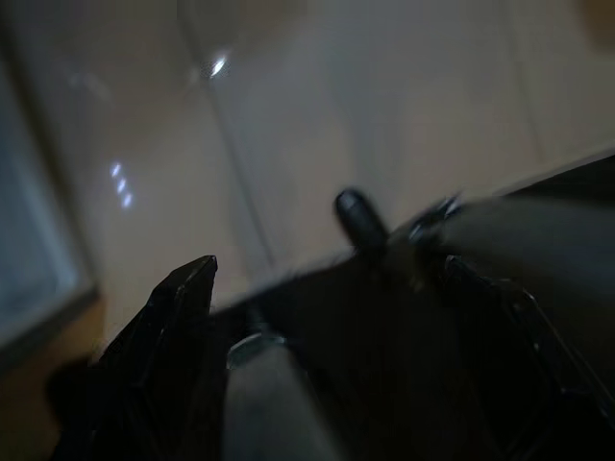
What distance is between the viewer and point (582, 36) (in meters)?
0.893

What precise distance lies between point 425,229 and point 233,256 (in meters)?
0.368

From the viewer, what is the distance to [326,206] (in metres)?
0.688

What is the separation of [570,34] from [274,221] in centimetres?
83.2

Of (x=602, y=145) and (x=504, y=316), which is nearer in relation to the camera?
(x=504, y=316)

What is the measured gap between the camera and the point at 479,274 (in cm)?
9.1

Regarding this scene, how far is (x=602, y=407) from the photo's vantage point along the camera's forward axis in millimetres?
63

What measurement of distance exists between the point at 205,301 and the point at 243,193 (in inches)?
22.46

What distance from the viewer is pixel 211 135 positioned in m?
0.654

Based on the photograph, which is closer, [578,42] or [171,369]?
[171,369]

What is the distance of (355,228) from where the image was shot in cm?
67.7

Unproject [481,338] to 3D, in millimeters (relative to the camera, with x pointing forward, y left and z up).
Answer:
(84, -39, -23)

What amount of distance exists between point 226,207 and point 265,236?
0.082m

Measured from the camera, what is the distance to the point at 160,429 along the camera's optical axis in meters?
0.072

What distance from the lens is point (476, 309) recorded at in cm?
8.7

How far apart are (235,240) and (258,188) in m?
0.096

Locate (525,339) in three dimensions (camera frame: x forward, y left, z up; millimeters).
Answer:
(74, -43, -21)

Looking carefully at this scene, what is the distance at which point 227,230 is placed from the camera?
650 millimetres

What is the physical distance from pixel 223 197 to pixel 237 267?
4.75 inches

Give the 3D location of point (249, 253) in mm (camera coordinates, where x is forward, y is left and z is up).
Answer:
(657, 96, -35)
